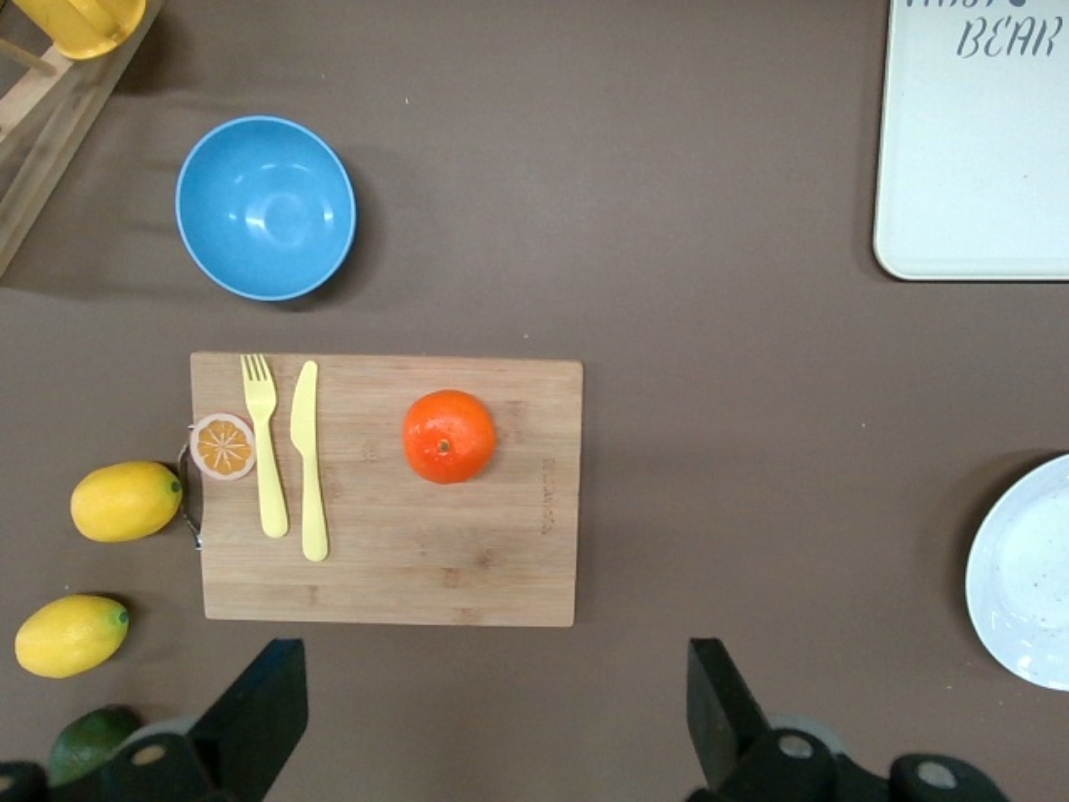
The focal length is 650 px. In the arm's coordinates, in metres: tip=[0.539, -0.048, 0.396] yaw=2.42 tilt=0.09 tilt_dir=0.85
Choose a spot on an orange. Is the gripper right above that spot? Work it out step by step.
Orange: pixel (451, 438)
Spot straight below the gripper: (527, 399)
Offset right in the image ≈ -0.057 m
Offset up in the image ≈ -0.020 m
Image right, in the arm's axes = (cos(yaw), sin(yaw)) = (cos(2.42), sin(2.42)) = (-0.751, 0.661)
Image up, in the arm's axes = (-sin(yaw), cos(yaw)) = (-0.661, -0.751)
Move = offset right × image right + offset up × image up = -0.057 × (-0.751, 0.661) + (-0.020) × (-0.661, -0.751) = (0.056, -0.023) m
Target = tip + move = (0.539, -0.048) + (0.056, -0.023) = (0.595, -0.071) m
Length of the move = √(0.056² + (-0.023)²) = 0.061 m
Lined up (within 0.02 m)? 0.061 ≥ 0.02, so no
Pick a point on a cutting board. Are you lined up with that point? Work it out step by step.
Cutting board: pixel (480, 550)
Spot straight below the gripper: (527, 399)
Offset right in the image ≈ -0.045 m
Offset up in the image ≈ -0.132 m
Image right, in the arm's axes = (cos(yaw), sin(yaw)) = (cos(2.42), sin(2.42)) = (-0.751, 0.661)
Image up, in the arm's axes = (-sin(yaw), cos(yaw)) = (-0.661, -0.751)
Move = offset right × image right + offset up × image up = -0.045 × (-0.751, 0.661) + (-0.132) × (-0.661, -0.751) = (0.121, 0.069) m
Target = tip + move = (0.539, -0.048) + (0.121, 0.069) = (0.660, 0.021) m
Length of the move = √(0.121² + 0.069²) = 0.139 m
Lined up (within 0.02 m)? 0.139 ≥ 0.02, so no
